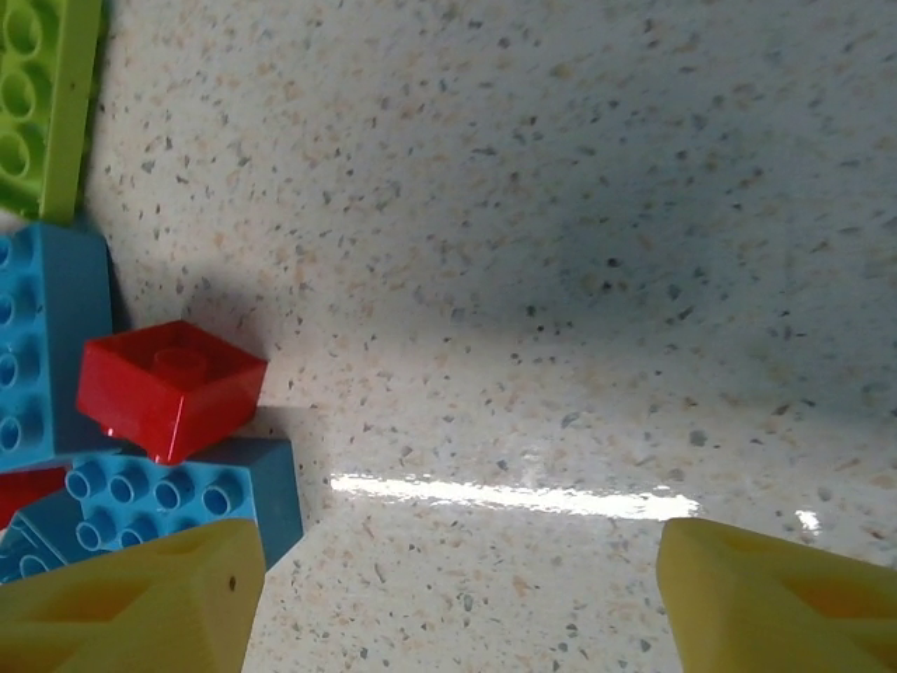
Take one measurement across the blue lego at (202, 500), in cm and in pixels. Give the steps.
Physical span ≈ 6.5 cm
Edges: (72, 495), (298, 504)
Span in pixels = √((298 - 72)² + (504 - 495)²) = 226 px
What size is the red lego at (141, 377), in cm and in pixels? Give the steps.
Physical span ≈ 4.2 cm
Edges: (84, 349), (239, 425)
Span in pixels = √((239 - 84)² + (425 - 349)²) = 173 px
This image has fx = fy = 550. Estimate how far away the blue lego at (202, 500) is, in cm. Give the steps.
Depth = focal length · physical span / span in pixels = 550 · 6.5 / 226 = 15.8 cm
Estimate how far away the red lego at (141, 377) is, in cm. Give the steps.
Depth = focal length · physical span / span in pixels = 550 · 4.2 / 173 = 13.4 cm
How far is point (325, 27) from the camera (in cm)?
12.9
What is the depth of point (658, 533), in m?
0.13
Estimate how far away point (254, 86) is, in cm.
13.8
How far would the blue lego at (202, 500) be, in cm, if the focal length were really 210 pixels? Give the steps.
Depth = focal length · physical span / span in pixels = 210 · 6.5 / 226 = 6.0 cm
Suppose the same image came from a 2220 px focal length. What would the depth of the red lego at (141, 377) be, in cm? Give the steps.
Depth = focal length · physical span / span in pixels = 2220 · 4.2 / 173 = 53.9 cm
